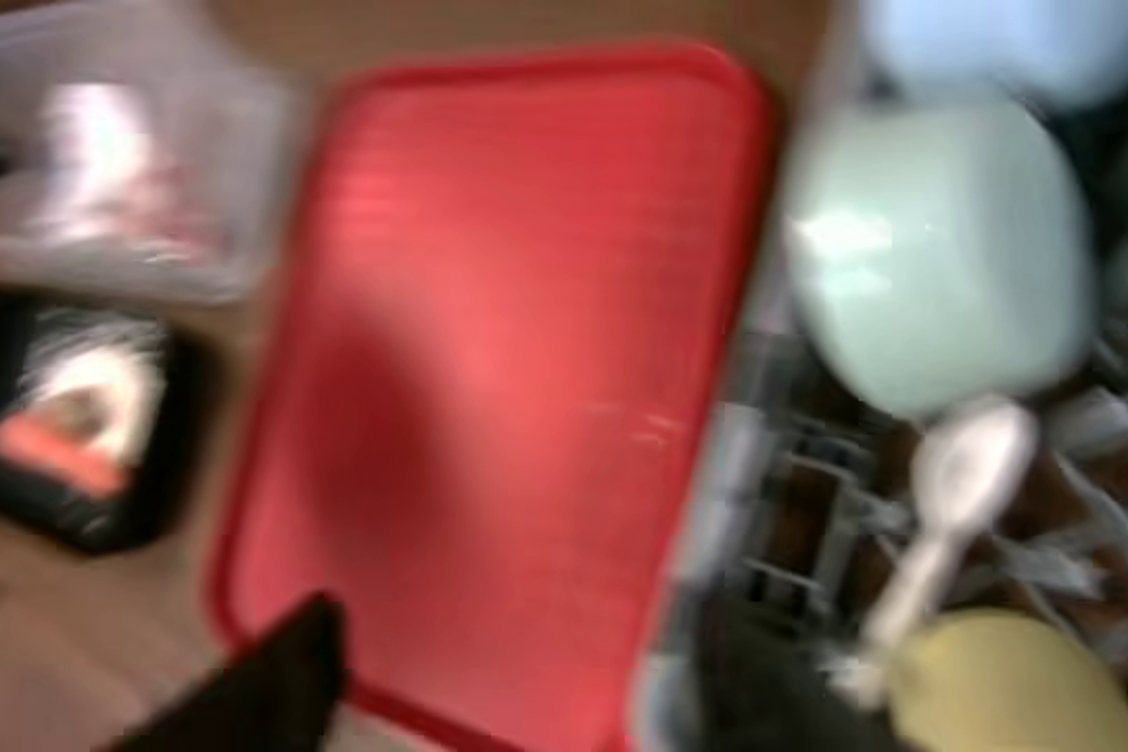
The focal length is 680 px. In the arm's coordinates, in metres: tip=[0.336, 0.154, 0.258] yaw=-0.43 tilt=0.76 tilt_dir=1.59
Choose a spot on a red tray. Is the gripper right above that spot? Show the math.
Red tray: pixel (535, 186)
Spot straight below the gripper: (692, 573)
Gap right in the picture ≈ -0.097 m
Gap up in the picture ≈ 0.222 m
Picture right, in the arm's axes = (cos(yaw), sin(yaw)) = (cos(-0.43), sin(-0.43)) = (0.909, -0.417)
Picture up, in the arm's axes = (-sin(yaw), cos(yaw)) = (0.417, 0.909)
Move = gap right × picture right + gap up × picture up = -0.097 × (0.909, -0.417) + 0.222 × (0.417, 0.909) = (0.004, 0.242) m
New position = tip + move = (0.336, 0.154) + (0.004, 0.242) = (0.340, 0.396) m
Length of the move = √(0.004² + 0.242²) = 0.242 m
Lined up (within 0.02 m)? 0.242 ≥ 0.02, so no
